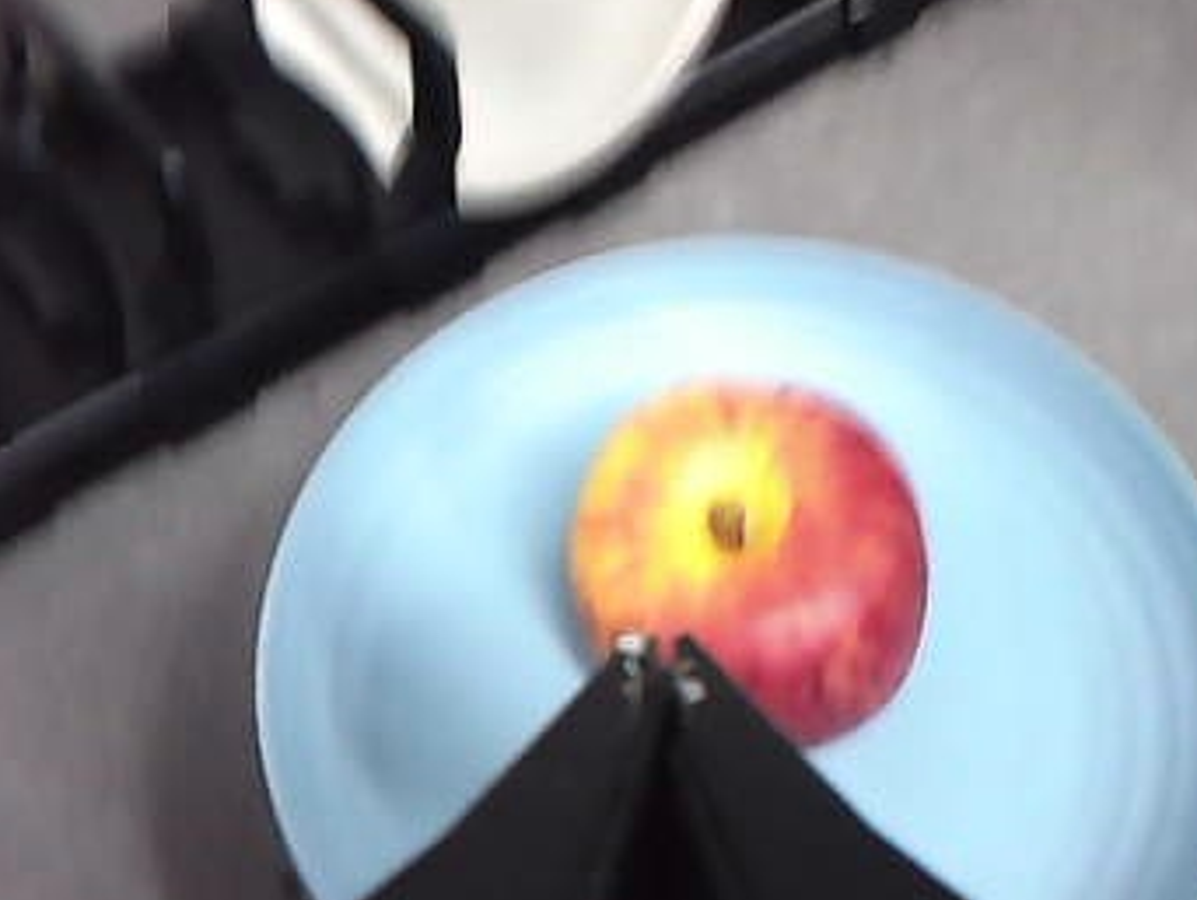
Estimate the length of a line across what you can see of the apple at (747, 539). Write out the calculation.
Physical size: about 6.6 cm
Endpoints: (592, 470), (921, 618)
Apparent size = sqrt((921 - 592)^2 + (618 - 470)^2) = 361 px
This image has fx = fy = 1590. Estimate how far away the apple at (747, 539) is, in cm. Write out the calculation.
Distance = focal length * physical size / apparent size = 1590 * 6.6 / 361 = 29.1 cm
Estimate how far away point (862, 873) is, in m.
0.09
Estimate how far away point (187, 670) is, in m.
0.35
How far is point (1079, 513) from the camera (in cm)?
35.9
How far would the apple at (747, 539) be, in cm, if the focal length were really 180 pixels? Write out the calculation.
Distance = focal length * physical size / apparent size = 180 * 6.6 / 361 = 3.3 cm
